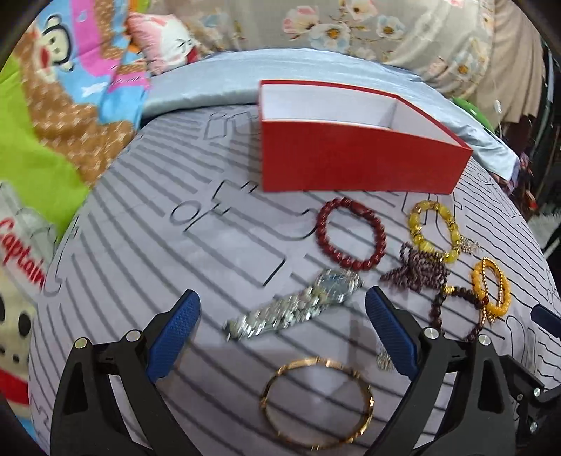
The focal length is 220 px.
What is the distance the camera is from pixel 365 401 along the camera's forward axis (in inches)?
3.29

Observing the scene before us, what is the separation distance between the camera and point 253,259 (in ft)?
0.468

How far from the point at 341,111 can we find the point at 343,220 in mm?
222

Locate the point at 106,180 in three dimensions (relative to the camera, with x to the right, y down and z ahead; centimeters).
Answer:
(-21.5, -5.8, 19.8)

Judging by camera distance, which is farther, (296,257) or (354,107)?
(354,107)

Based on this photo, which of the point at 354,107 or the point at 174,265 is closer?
the point at 174,265

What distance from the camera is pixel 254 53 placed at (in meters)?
0.748

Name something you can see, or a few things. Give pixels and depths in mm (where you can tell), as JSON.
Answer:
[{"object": "yellow bead bracelet", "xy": [435, 228]}, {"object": "red bead bracelet", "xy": [350, 239]}, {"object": "open red box", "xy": [350, 164], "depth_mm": 168}, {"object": "gold bangle", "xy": [317, 403]}, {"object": "silver watch", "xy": [298, 309], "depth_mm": 121}, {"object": "purple bead strand", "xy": [417, 272]}]

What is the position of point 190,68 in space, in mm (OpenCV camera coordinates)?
(-324, -571, 564)

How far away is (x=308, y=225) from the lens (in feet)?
0.540

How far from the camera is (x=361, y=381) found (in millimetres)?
92

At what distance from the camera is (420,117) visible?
23.3 cm

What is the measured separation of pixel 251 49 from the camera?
81.3 cm

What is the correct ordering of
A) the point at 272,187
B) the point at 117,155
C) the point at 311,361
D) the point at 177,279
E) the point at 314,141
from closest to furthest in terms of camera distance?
1. the point at 311,361
2. the point at 177,279
3. the point at 314,141
4. the point at 272,187
5. the point at 117,155

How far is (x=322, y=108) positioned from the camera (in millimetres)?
292

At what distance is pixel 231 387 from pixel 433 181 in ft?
0.826

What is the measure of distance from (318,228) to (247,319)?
0.082 meters

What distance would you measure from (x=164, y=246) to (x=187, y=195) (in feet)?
0.185
